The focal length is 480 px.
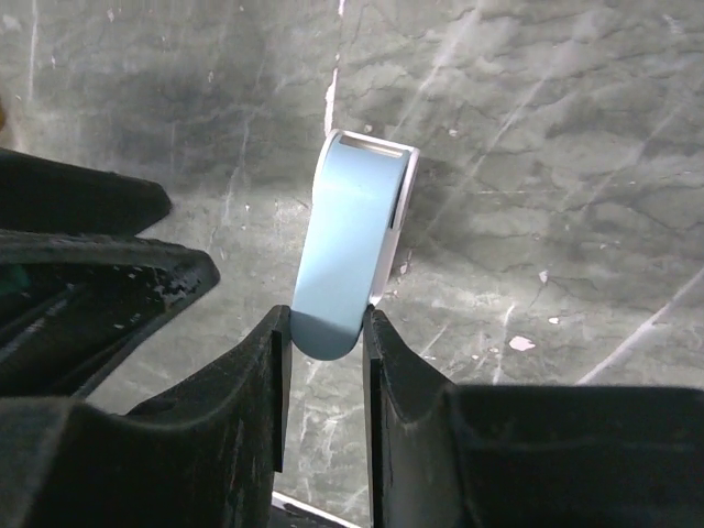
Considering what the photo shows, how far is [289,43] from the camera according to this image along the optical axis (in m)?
0.162

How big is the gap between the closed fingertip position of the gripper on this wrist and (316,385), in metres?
0.082

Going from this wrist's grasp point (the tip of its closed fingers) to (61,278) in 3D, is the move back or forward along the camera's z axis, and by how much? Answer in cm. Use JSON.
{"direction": "back", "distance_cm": 3.2}

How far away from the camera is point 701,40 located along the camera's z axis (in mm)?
126

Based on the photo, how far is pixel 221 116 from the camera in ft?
0.595

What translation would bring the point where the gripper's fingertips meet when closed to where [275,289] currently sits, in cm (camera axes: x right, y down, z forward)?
(-2.7, -0.7, 5.7)

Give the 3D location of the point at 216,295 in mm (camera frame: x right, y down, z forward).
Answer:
(-62, 14, 219)

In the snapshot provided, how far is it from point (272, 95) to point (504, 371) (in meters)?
0.136

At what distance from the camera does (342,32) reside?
155mm

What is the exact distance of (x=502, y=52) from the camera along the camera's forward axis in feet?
0.468

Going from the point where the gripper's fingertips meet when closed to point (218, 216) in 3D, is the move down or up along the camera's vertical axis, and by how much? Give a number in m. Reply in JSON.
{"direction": "up", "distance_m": 0.038}

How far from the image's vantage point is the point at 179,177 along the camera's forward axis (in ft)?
0.654

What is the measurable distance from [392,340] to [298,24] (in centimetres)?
11.1

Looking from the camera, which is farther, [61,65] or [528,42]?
[61,65]

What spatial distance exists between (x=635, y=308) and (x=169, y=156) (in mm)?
184

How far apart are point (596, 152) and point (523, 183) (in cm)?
2.3

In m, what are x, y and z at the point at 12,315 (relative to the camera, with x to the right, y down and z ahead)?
(-0.082, 0.012, 0.114)

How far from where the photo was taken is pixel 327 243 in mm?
135

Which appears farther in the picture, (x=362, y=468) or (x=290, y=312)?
(x=362, y=468)

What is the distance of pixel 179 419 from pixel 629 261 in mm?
146

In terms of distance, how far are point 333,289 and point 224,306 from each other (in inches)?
3.89

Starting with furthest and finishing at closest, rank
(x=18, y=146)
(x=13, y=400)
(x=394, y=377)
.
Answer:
(x=18, y=146), (x=394, y=377), (x=13, y=400)

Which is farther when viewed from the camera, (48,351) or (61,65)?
(61,65)

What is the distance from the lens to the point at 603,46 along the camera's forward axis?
134 millimetres

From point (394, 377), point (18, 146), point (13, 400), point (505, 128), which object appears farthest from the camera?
point (18, 146)

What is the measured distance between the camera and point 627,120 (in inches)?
5.47

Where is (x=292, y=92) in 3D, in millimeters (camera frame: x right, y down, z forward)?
(-21, -61, 169)
